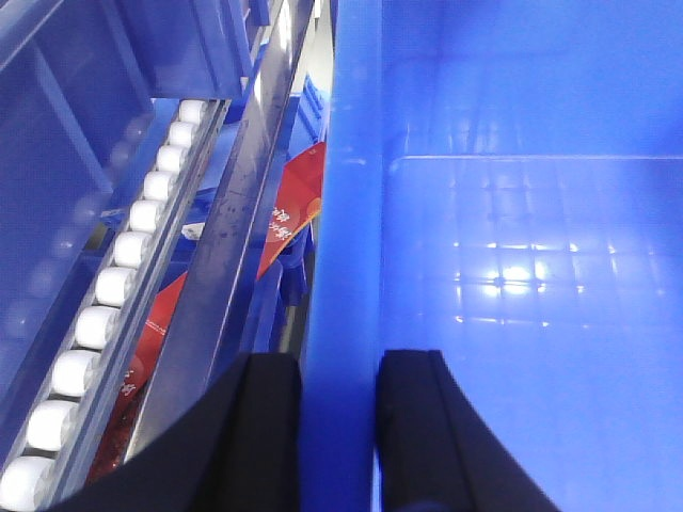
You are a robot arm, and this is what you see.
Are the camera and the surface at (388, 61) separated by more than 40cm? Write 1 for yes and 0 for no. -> 0
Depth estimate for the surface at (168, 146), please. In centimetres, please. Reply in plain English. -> Looking through the camera, the surface at (168, 146) is about 48.8cm away.
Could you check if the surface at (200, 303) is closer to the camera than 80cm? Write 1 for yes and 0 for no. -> 1
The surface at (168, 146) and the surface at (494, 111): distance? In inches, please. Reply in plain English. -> Taking depth into account, the surface at (168, 146) and the surface at (494, 111) are 12.2in apart.
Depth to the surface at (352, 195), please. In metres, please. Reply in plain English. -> The z-distance from the camera to the surface at (352, 195) is 0.146m.
